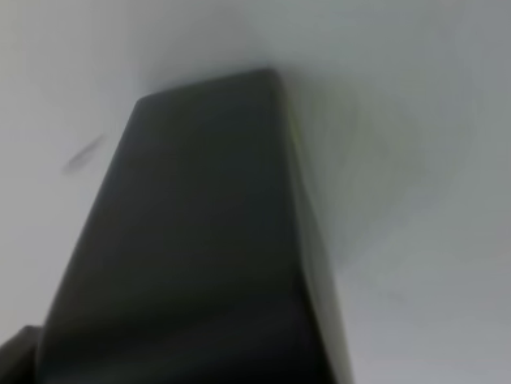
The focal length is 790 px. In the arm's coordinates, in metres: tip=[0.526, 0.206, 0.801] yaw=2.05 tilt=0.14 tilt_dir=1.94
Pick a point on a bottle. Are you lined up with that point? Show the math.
Bottle: pixel (200, 264)
Going straight down, the gripper lands at: (310, 145)
Offset right in the image ≈ -0.023 m
Offset up in the image ≈ 0.025 m, after correcting for the viewing angle (in raw pixels, the point is below the landing spot)
Image right, in the arm's axes = (cos(yaw), sin(yaw)) = (cos(2.05), sin(2.05)) = (-0.461, 0.887)
Image up, in the arm's axes = (-sin(yaw), cos(yaw)) = (-0.887, -0.461)
Move = offset right × image right + offset up × image up = -0.023 × (-0.461, 0.887) + 0.025 × (-0.887, -0.461) = (-0.012, -0.032) m
New position = tip + move = (0.526, 0.206) + (-0.012, -0.032) = (0.514, 0.174) m
Distance to move = √((-0.012)² + (-0.032)²) = 0.034 m
Lined up (within 0.02 m)? 0.034 ≥ 0.02, so no
